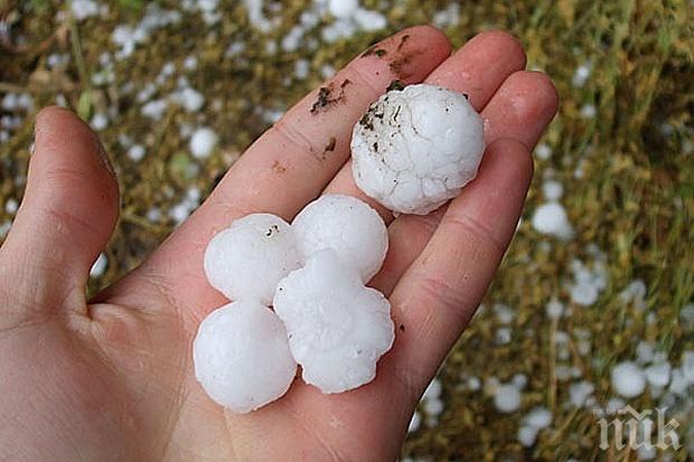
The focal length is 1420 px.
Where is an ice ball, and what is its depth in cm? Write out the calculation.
Location: (334, 323)
Edge pixels: (309, 258), (358, 386)
Span in the image = √((358 - 309)² + (386 - 258)²) = 137 px
True span ≈ 3.3 cm
Distance = focal length · true span / span in the image = 1420 · 3.3 / 137 = 34.2 cm
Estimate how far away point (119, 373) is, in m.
0.347
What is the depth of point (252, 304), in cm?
35.1
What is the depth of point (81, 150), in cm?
35.9
